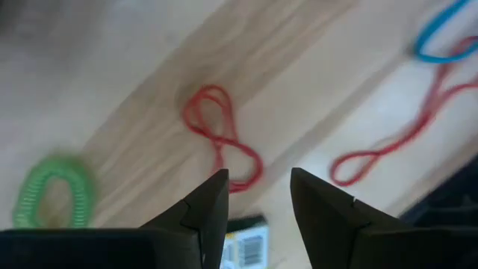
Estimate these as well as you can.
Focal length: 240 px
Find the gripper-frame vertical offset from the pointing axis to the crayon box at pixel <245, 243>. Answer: Down: 7.6 cm.
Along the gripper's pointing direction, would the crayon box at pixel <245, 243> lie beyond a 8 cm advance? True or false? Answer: False.
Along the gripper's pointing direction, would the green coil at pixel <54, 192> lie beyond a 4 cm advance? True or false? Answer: False.
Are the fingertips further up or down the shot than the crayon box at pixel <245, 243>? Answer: Up.
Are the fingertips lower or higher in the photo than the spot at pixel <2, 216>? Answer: Higher.
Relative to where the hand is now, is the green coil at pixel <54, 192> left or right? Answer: Left.
